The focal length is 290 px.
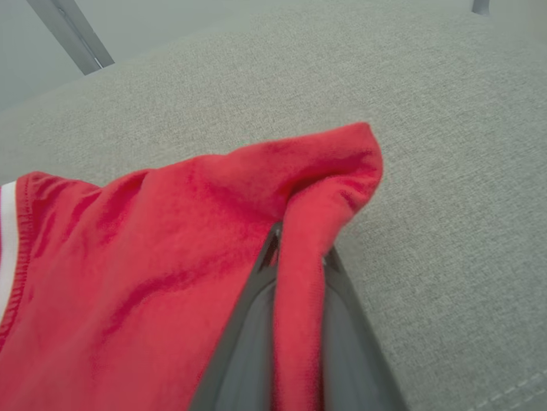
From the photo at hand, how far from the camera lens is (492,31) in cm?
21.1

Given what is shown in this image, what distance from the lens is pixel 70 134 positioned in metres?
0.252

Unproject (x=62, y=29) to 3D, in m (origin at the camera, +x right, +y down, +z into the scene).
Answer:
(-0.408, -0.339, 0.560)

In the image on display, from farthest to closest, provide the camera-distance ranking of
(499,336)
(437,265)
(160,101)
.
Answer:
(160,101), (437,265), (499,336)

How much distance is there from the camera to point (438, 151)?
0.518 ft

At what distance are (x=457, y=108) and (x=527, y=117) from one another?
3.7cm

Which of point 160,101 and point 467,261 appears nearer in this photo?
point 467,261

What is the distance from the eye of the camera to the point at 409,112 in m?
0.179

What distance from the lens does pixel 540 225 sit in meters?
0.122

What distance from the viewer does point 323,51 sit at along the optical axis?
246 mm

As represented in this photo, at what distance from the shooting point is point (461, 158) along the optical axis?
0.501 ft

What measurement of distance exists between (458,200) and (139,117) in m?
0.237

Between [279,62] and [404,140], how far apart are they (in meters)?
0.139

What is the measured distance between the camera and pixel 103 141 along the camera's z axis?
232 mm

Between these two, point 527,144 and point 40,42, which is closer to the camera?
point 527,144

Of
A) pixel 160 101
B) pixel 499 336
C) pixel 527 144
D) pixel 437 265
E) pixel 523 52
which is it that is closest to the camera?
pixel 499 336

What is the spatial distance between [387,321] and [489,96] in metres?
0.155

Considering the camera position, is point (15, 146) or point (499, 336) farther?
point (15, 146)

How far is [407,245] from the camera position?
133 mm

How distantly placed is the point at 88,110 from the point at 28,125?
7.2cm

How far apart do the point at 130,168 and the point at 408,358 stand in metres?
0.196

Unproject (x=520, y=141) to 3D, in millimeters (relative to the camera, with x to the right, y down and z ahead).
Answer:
(135, -35, 150)

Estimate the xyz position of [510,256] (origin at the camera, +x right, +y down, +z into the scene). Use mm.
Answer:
(102, 22, 118)
